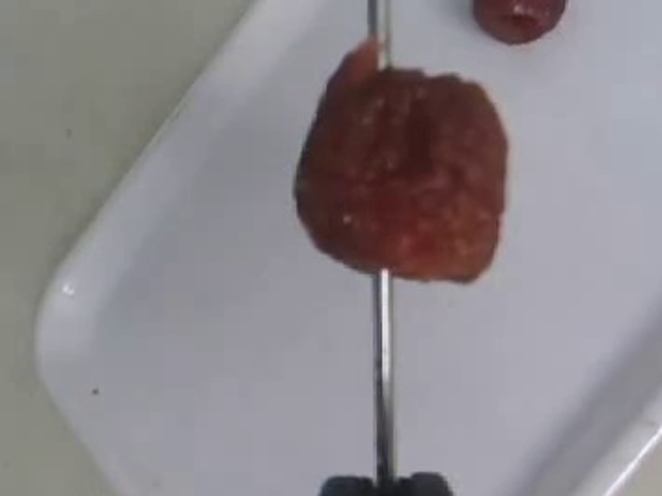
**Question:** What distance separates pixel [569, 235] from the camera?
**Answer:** 22.8 cm

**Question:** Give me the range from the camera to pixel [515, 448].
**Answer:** 21.7 cm

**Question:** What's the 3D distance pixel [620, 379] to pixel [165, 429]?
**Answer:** 13.9 cm

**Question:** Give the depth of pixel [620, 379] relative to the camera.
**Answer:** 20.9 cm

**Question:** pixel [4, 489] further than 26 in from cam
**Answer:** No

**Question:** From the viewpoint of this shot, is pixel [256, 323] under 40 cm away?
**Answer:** Yes

